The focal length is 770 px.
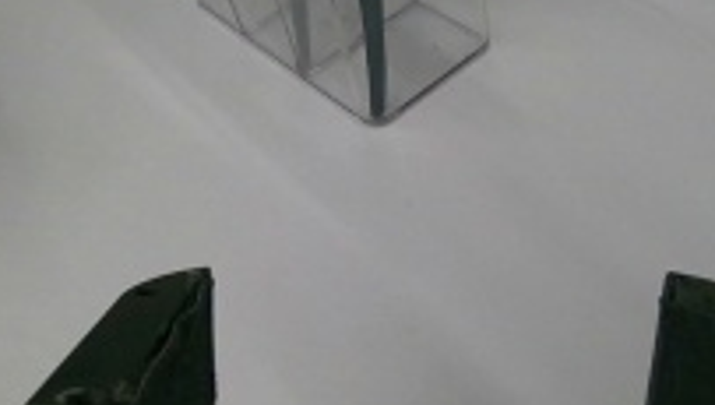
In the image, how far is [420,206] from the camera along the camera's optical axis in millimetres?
249

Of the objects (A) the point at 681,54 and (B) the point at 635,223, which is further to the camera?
(A) the point at 681,54

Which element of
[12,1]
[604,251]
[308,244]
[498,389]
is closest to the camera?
[498,389]

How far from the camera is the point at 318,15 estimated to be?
250 millimetres

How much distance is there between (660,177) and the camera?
0.237 metres

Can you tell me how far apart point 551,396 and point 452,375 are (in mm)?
27

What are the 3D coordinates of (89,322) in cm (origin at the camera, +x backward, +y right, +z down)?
(-24.8, -8.8, 3.9)

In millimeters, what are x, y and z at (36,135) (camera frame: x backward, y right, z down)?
(-314, -130, -27)

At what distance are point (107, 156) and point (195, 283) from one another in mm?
217

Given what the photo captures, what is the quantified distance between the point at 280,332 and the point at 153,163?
0.314ft

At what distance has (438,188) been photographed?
0.253m

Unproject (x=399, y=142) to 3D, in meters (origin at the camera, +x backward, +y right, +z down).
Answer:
(-0.269, 0.015, -0.020)

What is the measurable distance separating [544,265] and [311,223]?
0.077 meters

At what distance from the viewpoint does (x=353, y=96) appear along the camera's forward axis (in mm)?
270

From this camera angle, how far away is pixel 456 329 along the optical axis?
218 mm

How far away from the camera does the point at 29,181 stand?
0.298 m

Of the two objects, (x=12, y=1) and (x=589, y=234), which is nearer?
(x=589, y=234)

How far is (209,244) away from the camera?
0.846 feet

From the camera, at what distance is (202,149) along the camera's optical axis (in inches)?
11.32

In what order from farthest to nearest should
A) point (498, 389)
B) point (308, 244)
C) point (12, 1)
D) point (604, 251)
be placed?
point (12, 1) → point (308, 244) → point (604, 251) → point (498, 389)

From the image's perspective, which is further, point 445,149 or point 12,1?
point 12,1

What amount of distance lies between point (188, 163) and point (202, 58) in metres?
0.060

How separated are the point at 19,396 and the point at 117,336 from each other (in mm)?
179
